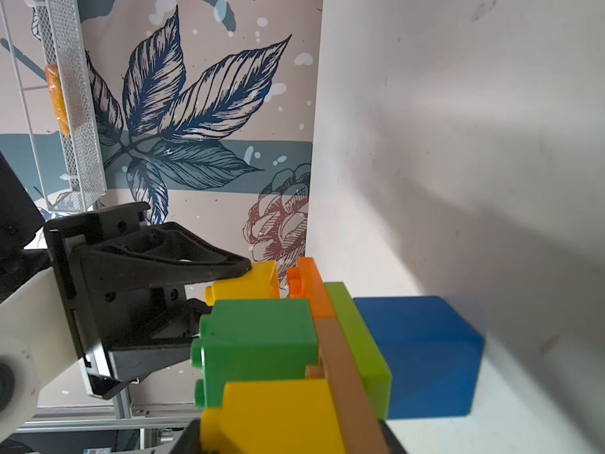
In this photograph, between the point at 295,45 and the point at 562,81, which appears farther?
the point at 295,45

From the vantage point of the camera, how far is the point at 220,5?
0.500 m

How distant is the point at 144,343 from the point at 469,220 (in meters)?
0.151

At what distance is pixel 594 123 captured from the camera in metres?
0.077

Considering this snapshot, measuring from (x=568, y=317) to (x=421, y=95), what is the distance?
0.338ft

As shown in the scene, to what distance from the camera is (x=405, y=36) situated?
0.567 ft

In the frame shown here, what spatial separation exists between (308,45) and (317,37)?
1.7cm

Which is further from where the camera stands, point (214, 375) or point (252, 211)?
point (252, 211)

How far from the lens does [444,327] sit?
0.119 meters

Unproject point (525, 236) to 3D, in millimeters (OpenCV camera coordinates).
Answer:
(61, 3, 95)

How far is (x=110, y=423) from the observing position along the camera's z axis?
0.738m

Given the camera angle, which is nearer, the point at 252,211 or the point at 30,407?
the point at 30,407

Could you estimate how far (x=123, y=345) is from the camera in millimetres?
158

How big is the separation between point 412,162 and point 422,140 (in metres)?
0.012

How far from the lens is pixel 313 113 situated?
1.823ft

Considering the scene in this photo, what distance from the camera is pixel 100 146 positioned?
0.553 m

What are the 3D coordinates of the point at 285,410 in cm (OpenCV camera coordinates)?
(-0.4, 4.0, 7.6)

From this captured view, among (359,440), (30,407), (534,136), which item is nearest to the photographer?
(359,440)

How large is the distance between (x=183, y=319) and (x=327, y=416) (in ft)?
0.433

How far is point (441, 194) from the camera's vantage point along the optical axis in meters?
0.136

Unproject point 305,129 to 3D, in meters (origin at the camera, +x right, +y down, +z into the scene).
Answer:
(0.005, -0.149, 0.563)

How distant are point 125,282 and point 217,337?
0.078 m

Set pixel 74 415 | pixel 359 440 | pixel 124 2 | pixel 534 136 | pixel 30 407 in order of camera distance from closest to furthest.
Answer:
pixel 359 440, pixel 534 136, pixel 30 407, pixel 124 2, pixel 74 415
